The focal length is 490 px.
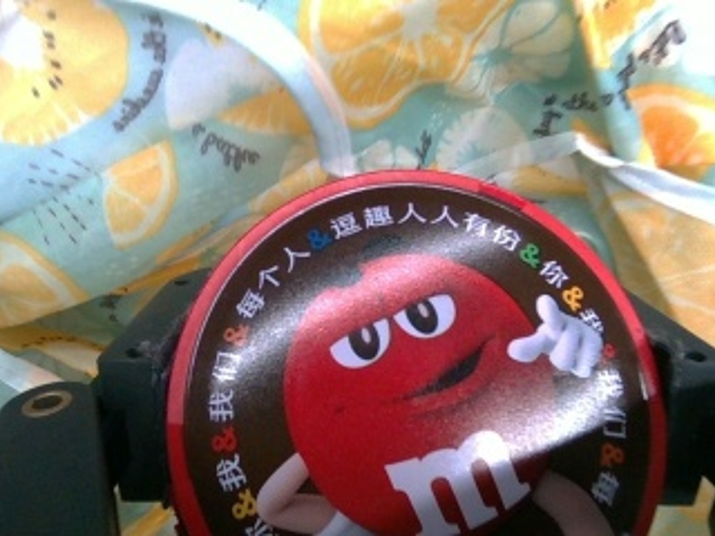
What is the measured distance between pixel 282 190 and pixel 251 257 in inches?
2.37

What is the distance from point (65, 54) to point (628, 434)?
5.32 inches

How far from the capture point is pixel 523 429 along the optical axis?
6.9 centimetres

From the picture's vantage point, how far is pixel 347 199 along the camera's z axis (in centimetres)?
7.3

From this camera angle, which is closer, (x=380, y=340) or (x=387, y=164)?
(x=380, y=340)

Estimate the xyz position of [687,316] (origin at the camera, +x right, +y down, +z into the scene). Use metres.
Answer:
(0.083, 0.012, 0.124)

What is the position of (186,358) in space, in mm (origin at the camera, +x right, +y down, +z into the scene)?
(-24, 13, 67)

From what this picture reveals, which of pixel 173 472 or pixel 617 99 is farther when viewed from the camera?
pixel 617 99

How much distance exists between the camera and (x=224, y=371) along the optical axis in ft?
0.222

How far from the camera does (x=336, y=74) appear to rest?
0.098 meters

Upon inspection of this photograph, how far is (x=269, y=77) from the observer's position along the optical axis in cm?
11.7

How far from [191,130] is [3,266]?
0.053m

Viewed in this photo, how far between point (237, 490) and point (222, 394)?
0.013 meters

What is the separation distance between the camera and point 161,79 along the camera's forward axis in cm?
12.1

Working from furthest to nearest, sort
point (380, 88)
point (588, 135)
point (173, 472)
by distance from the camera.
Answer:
1. point (588, 135)
2. point (380, 88)
3. point (173, 472)

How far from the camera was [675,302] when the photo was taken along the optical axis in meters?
0.125

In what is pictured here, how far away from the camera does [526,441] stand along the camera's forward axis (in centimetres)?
6.9

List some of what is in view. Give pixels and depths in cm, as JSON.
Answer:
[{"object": "round red tin", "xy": [418, 369], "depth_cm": 7.0}, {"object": "lemon-print cloth bag", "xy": [94, 168], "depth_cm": 12.4}]
